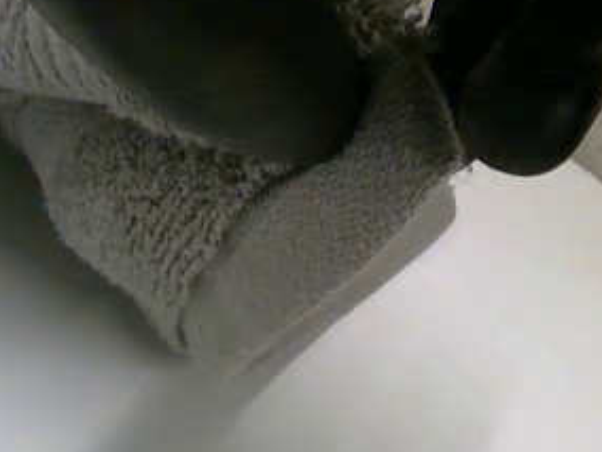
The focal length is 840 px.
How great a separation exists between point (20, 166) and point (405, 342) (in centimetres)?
15.8

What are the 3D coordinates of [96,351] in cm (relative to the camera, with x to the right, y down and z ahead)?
(-6.0, 3.7, 25.9)

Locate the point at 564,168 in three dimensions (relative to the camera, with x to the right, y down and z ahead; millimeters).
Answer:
(198, -43, 609)

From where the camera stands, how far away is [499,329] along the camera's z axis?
37.9cm

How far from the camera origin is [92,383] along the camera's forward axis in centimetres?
25.0

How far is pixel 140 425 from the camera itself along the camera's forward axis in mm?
246

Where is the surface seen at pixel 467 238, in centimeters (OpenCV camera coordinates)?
(8.8, 0.7, 43.4)

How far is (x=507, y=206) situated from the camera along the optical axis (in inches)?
19.57

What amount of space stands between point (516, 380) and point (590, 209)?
0.843 feet

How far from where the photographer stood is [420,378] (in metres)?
0.32

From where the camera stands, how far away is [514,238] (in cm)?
46.5

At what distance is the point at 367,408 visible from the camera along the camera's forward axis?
0.30 m

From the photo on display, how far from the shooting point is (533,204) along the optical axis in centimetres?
52.1

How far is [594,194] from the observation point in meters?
0.60
